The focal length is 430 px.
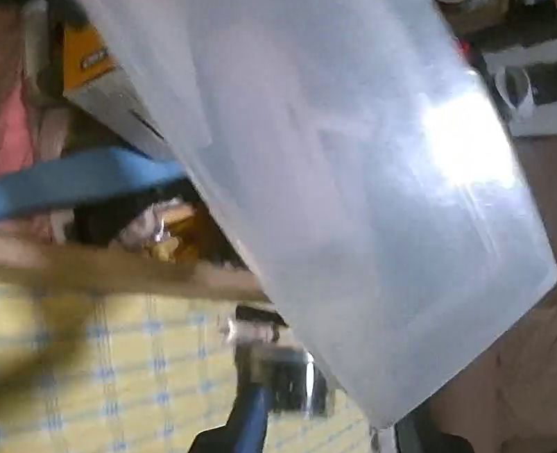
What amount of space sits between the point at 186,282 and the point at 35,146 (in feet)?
0.372

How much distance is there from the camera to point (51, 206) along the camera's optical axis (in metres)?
0.186

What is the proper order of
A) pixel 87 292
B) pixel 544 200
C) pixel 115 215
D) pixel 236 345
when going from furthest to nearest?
pixel 544 200 > pixel 236 345 > pixel 87 292 > pixel 115 215

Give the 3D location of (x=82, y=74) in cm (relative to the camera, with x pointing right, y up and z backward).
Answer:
(-8.0, 6.3, -15.4)

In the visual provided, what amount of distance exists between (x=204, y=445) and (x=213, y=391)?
271 mm

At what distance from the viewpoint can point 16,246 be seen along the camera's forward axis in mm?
157

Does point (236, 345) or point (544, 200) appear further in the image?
point (544, 200)

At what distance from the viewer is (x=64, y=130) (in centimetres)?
19.9

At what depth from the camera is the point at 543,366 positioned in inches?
48.48

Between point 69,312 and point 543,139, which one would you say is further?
point 543,139

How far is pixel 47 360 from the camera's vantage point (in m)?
0.240

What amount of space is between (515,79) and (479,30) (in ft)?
1.770

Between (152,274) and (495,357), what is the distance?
4.511 ft

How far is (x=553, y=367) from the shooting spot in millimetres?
1219

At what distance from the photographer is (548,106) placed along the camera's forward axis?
1520mm

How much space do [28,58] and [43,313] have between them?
0.511 ft

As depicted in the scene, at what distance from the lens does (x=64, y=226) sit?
0.209 meters

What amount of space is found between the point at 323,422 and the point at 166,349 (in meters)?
0.237

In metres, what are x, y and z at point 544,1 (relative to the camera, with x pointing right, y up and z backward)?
(0.995, 0.940, -1.288)

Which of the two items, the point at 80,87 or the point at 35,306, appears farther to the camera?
the point at 35,306

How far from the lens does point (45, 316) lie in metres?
0.246

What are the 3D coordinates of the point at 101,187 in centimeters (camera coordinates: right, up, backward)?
(-9.4, 2.2, -21.3)

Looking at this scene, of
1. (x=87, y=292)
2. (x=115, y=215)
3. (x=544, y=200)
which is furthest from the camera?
(x=544, y=200)
